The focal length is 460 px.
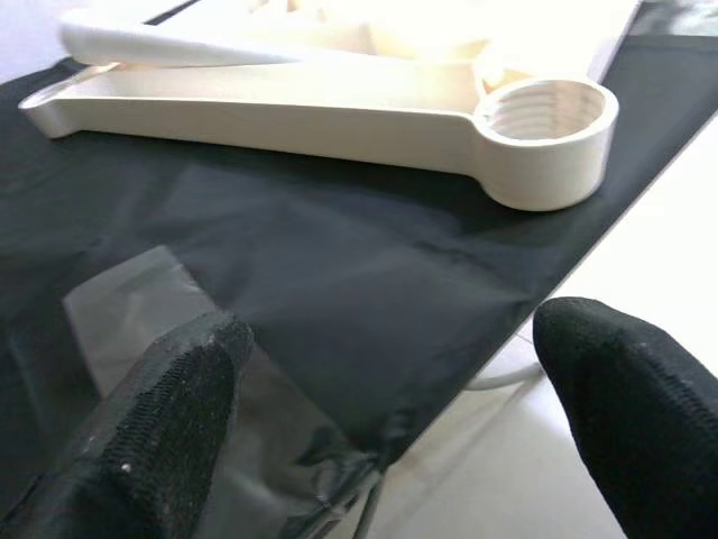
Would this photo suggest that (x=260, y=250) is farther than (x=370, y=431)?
Yes

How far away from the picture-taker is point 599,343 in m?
0.081

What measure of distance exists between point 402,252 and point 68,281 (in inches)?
6.68

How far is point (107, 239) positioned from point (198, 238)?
64 millimetres

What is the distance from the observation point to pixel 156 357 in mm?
74

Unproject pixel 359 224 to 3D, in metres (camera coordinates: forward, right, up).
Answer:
(0.193, -0.001, 0.019)

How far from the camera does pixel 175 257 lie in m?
0.214

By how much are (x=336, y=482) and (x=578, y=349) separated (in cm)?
7.5

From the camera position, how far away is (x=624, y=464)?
0.236ft

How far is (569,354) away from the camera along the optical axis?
0.089 meters

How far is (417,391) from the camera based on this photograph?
0.139 metres

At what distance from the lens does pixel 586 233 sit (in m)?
0.163

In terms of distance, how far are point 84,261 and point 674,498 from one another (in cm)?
25.7

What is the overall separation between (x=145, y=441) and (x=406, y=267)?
0.118 metres

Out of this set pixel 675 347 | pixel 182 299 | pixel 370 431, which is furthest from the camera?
pixel 182 299

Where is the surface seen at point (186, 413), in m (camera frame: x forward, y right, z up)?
(0.072, -0.028, -0.023)

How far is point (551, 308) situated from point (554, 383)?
0.62 inches

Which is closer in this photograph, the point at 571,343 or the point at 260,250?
the point at 571,343

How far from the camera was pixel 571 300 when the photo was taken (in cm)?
9.7

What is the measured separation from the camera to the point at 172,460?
66 millimetres

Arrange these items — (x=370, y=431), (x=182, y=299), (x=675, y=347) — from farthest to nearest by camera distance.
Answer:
(x=182, y=299)
(x=370, y=431)
(x=675, y=347)

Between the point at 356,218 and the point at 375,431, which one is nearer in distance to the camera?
the point at 375,431

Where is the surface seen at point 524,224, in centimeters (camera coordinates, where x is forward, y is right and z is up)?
(17.0, 6.0, 1.7)
